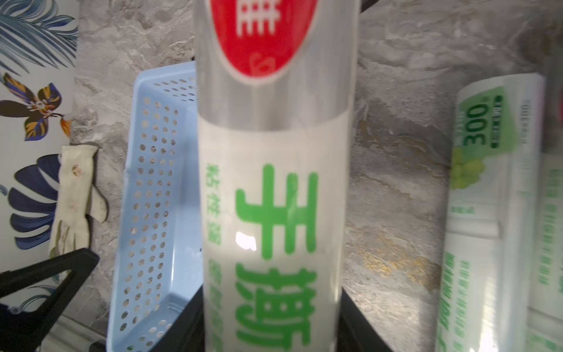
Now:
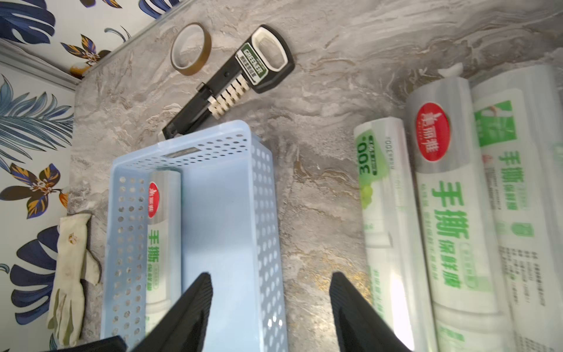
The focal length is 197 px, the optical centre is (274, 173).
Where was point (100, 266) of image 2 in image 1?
[108, 204]
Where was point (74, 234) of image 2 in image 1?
[79, 166]
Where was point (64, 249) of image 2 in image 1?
[66, 180]
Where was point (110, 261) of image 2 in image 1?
[127, 200]
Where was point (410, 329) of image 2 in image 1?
[501, 335]
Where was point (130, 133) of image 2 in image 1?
[149, 59]
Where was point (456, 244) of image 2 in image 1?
out of view
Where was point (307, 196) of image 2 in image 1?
[369, 164]
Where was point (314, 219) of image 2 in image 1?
[376, 191]
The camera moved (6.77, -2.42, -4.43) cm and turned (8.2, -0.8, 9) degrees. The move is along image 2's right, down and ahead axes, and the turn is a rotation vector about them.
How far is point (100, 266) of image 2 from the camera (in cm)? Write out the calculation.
In image 1: (108, 204)
Lens distortion: small, but non-square pixels can throw off triangulation
Depth by eye ≈ 42.3 cm
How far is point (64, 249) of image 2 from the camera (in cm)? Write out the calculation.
In image 1: (66, 180)
Lens distortion: small
Without the rotation = (66, 180) rotated by (-8.2, 0.8, -9) degrees = (72, 241)
Shift in x = 72 - 64 = 8 px, too small to triangulate
Depth by eye ≈ 48.0 cm
